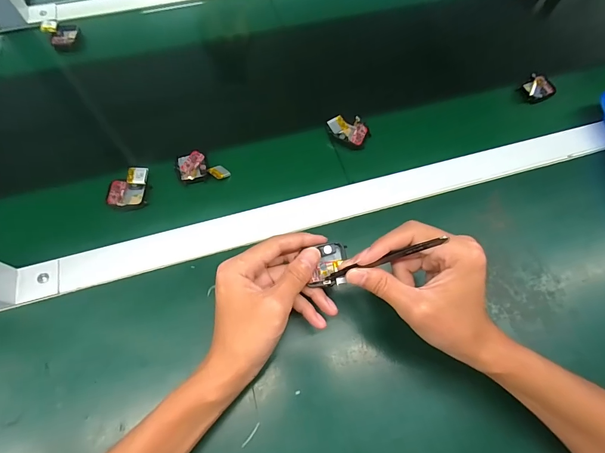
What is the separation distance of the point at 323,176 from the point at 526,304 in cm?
26.3

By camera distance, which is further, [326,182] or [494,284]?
[326,182]

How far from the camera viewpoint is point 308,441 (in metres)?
0.30

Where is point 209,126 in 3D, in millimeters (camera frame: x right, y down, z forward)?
(-254, -274, 918)

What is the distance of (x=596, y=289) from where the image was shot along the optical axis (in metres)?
0.36

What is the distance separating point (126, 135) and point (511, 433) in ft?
2.92

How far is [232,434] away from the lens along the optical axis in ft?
0.97

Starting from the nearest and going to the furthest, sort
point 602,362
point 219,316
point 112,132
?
point 219,316, point 602,362, point 112,132

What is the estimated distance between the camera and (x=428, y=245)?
0.26 metres

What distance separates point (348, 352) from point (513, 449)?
6.51 inches

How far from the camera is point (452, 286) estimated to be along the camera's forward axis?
0.844ft

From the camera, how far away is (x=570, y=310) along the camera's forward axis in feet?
1.17

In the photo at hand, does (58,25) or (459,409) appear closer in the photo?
(459,409)

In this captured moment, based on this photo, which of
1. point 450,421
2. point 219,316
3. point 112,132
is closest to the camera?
point 219,316

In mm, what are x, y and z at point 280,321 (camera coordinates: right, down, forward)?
(-17, 74, 263)

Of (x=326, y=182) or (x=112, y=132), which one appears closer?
(x=326, y=182)

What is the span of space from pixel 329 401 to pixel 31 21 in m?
0.68

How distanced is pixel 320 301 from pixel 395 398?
0.387 ft

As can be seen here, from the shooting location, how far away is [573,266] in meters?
0.38

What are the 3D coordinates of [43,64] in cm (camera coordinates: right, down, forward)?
(-41.9, -26.2, 54.7)

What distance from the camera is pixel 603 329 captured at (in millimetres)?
352

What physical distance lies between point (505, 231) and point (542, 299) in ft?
0.26

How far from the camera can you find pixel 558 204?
16.21 inches
